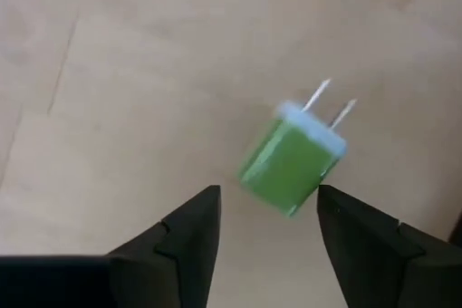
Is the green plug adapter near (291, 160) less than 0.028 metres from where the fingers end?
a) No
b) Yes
b
